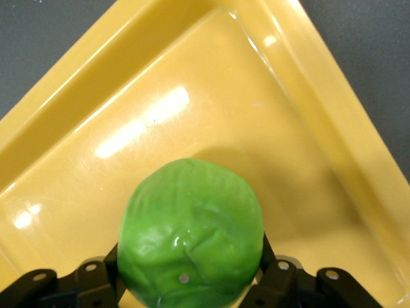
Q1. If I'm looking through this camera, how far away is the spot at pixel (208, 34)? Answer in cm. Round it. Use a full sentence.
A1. The spot at pixel (208, 34) has a depth from the camera of 15 cm.

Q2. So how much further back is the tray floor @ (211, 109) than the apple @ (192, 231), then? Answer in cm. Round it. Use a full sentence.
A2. Along the optical axis, the tray floor @ (211, 109) lies beyond the apple @ (192, 231) by 6 cm.

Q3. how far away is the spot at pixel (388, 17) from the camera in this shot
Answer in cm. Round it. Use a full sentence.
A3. The spot at pixel (388, 17) appears at a camera distance of 13 cm.

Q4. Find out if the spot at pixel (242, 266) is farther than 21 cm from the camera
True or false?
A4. False

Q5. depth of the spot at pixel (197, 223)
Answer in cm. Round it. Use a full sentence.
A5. Looking through the camera, the spot at pixel (197, 223) is about 9 cm away.

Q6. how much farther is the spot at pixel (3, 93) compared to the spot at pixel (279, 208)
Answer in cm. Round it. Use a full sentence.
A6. The extra depth of the spot at pixel (3, 93) over the spot at pixel (279, 208) is 3 cm.

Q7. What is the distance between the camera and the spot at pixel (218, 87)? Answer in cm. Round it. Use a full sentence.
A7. From the viewpoint of this photo, the spot at pixel (218, 87) is 15 cm away.

